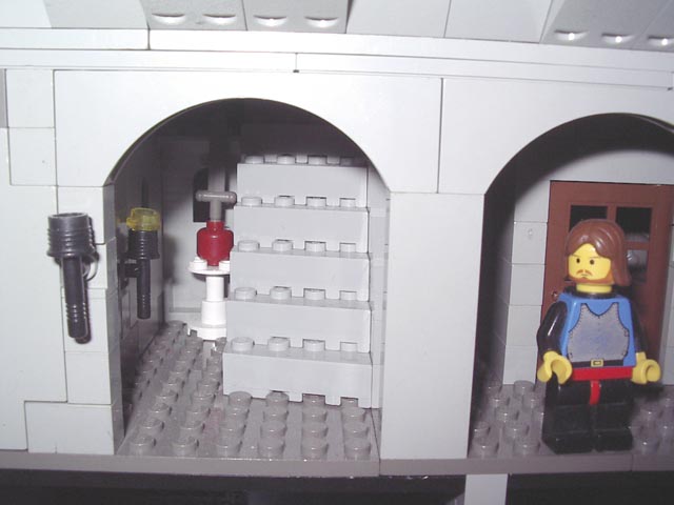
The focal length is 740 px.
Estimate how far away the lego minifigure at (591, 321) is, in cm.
13.7
